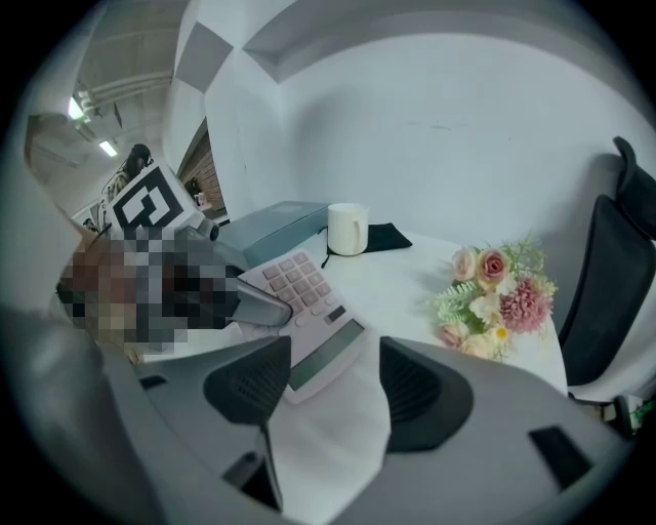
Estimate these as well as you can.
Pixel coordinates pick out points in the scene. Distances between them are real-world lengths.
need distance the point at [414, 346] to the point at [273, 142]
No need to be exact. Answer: 0.75 meters.
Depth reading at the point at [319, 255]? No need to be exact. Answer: 0.33 meters.
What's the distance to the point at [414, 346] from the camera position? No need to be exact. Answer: 0.07 meters.
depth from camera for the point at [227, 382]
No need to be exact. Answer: 0.04 meters.
